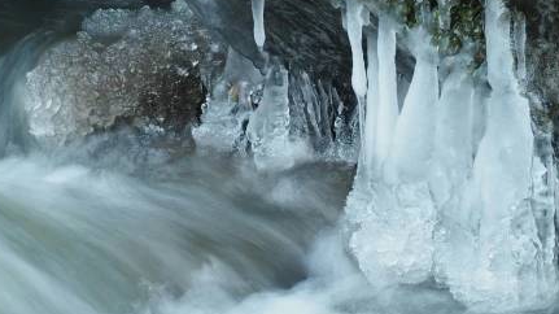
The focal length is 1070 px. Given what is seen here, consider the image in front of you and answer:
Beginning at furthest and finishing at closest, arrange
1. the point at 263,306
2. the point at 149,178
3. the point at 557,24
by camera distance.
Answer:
the point at 149,178
the point at 263,306
the point at 557,24

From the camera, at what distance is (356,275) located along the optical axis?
4909mm

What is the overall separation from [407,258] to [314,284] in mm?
444

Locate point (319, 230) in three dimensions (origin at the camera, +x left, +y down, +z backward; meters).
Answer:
(-0.20, 0.36, -5.25)

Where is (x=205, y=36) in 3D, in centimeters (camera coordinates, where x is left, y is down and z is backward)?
(44, -71, -628)

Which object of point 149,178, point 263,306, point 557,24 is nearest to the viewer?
point 557,24

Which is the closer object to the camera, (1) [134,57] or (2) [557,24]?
(2) [557,24]

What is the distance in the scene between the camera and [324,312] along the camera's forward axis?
468 centimetres

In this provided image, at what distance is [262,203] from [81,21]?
7.48ft

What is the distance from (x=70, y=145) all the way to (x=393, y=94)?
6.76ft

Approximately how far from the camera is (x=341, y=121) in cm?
576

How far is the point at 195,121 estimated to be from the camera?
19.9ft

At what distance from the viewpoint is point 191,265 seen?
16.0 feet

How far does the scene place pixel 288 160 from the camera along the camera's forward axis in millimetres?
5740

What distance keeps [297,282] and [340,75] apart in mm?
1154

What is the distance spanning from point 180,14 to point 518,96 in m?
2.99

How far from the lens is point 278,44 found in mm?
5379

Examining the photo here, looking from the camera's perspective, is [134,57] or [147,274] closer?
[147,274]

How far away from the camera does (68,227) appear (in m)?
5.11

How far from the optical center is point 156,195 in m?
5.42

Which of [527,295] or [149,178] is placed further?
[149,178]

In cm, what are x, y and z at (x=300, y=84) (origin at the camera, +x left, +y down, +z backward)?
(-11, -38, -567)

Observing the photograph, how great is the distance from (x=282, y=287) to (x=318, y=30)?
4.04 feet
